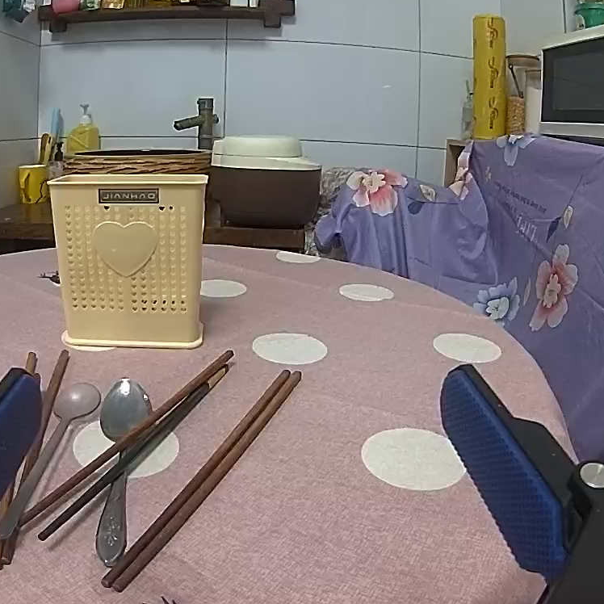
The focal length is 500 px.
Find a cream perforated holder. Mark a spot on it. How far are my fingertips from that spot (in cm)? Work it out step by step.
Where the fingertips would meet: pixel (243, 365), depth ≈ 12.9 cm
Cream perforated holder: pixel (129, 233), depth ≈ 42.1 cm
Forward = object depth - fingertip depth = 42.1 - 12.9 = 29.2 cm
Right of the fingertips ≈ -9.6 cm
Down from the fingertips ≈ -3.2 cm
Distance = √(forward² + right² + down²) = √(29.2² + (-9.6)² + (-3.2)²) = 30.9 cm
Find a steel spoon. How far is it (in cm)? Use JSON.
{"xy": [125, 408], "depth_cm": 31.1}
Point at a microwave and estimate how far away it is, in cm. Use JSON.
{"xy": [596, 73], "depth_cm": 79.0}
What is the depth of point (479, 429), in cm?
8.8
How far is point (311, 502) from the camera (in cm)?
24.2
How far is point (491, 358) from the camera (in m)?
0.42
